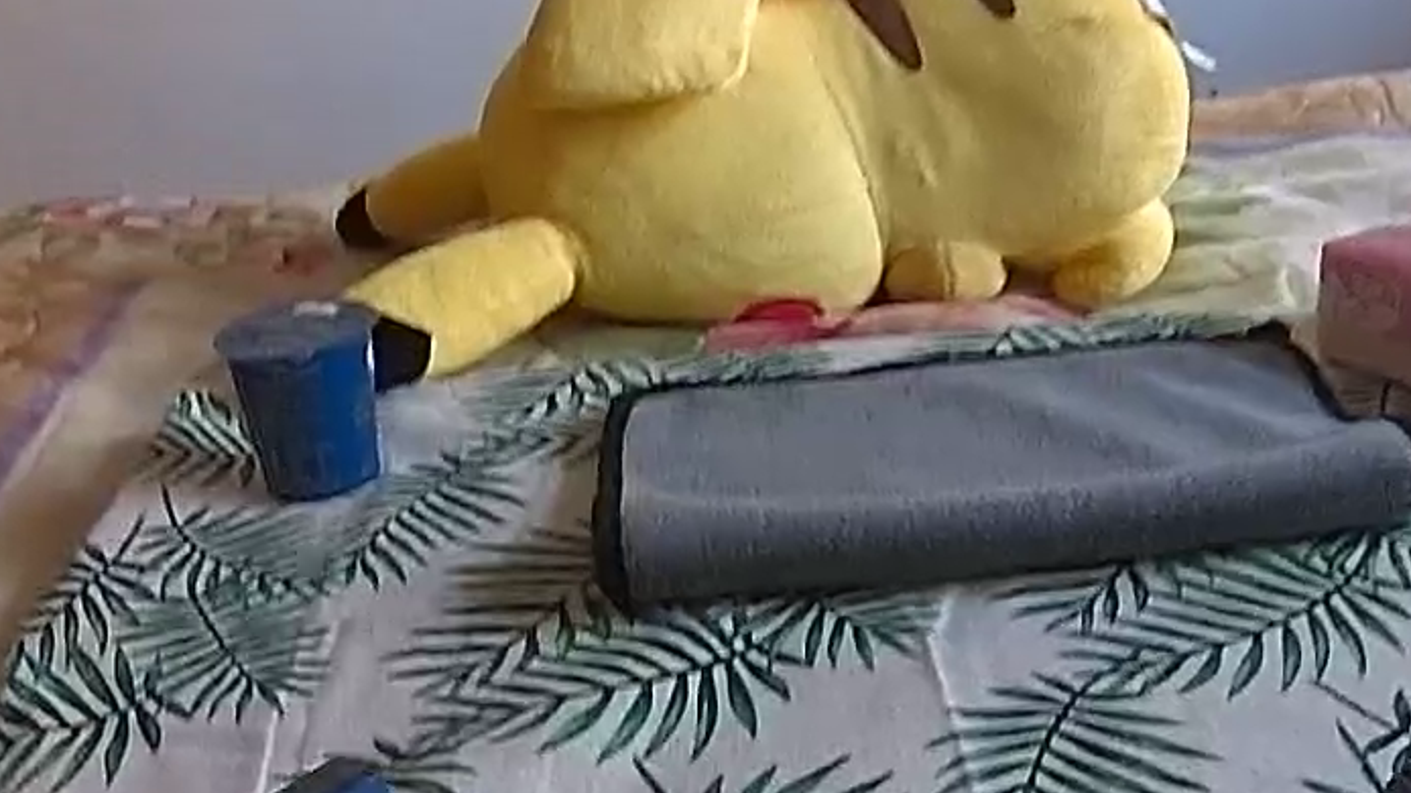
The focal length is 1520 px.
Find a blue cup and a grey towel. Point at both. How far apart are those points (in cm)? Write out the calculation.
Blue cup: at (299, 360), depth ≈ 52.8 cm
Grey towel: at (956, 470), depth ≈ 53.0 cm
Difference in the image plane ≈ 24.4 cm
Depth difference = 53.0 − 52.8 = 0.2 cm
Straight-line distance = √(difference in the image plane² + depth difference²) = √(24.4² + 0.2²) = 24.4 cm
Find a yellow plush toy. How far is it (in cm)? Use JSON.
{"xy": [741, 102], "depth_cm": 72.2}
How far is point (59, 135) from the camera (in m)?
1.643
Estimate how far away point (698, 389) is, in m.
0.617
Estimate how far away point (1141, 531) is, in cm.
48.5
